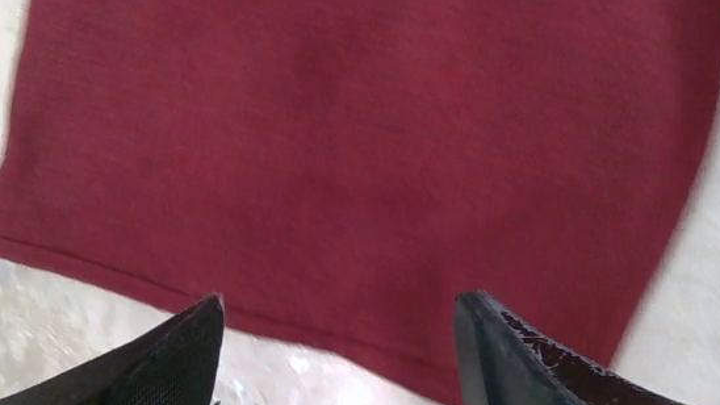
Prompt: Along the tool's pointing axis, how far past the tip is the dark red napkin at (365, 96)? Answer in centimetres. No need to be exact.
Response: 9 centimetres

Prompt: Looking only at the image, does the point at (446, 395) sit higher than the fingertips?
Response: no

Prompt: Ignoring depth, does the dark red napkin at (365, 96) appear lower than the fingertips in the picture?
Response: no

